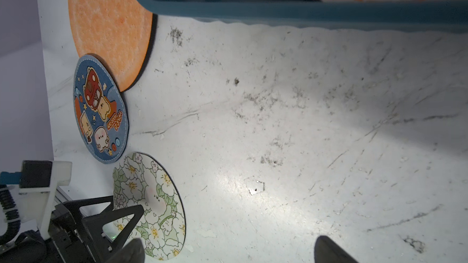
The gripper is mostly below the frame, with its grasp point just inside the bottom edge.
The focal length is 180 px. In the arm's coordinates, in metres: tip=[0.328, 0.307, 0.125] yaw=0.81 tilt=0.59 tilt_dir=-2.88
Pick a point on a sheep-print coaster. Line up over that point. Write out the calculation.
Sheep-print coaster: pixel (145, 187)
Where the gripper would land: (280, 182)
Offset right in the image ≈ -0.223 m
Offset up in the image ≈ -0.048 m
Image right, in the arm's axes = (cos(yaw), sin(yaw)) = (cos(0.81), sin(0.81)) = (0.689, 0.724)
Image up, in the arm's axes = (-sin(yaw), cos(yaw)) = (-0.724, 0.689)
Move = offset right · image right + offset up · image up = -0.223 · (0.689, 0.724) + (-0.048) · (-0.724, 0.689) = (-0.119, -0.195) m
Target = tip + move = (0.328, 0.307) + (-0.119, -0.195) = (0.209, 0.112) m
Distance to move = √((-0.119)² + (-0.195)²) = 0.228 m
Lined up to begin with (within 0.02 m)? 0.228 ≥ 0.02, so no
